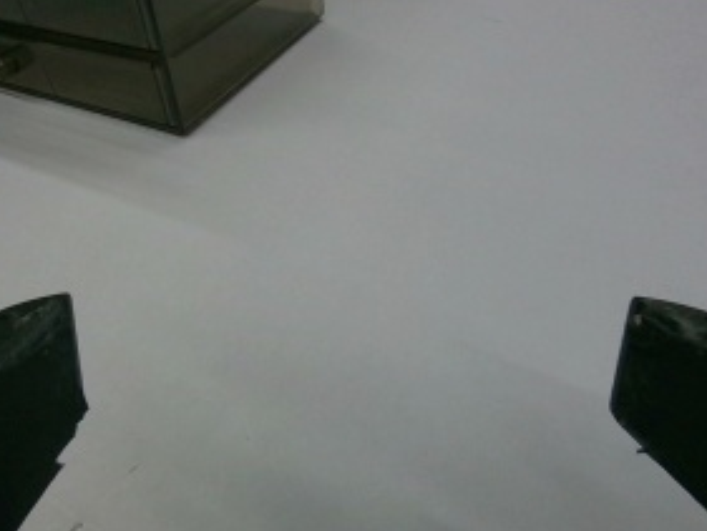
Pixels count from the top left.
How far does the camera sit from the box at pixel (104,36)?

21.4 cm

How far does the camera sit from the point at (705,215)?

19.6 cm

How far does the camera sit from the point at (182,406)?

14.5 cm

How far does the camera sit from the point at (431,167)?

21.6 cm

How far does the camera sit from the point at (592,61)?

27.0 cm

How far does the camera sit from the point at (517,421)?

14.3 cm

